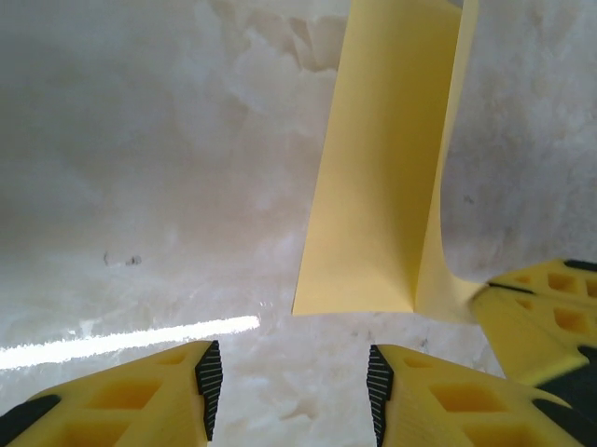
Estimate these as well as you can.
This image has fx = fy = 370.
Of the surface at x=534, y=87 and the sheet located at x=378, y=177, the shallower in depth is the sheet located at x=378, y=177.
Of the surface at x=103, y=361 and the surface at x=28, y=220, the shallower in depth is the surface at x=28, y=220.
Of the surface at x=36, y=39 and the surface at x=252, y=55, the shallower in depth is the surface at x=36, y=39.
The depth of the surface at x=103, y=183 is 12.7 centimetres.
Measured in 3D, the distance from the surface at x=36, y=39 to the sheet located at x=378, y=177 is 16.2 centimetres.
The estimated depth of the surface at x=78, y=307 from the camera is 13.0 centimetres.
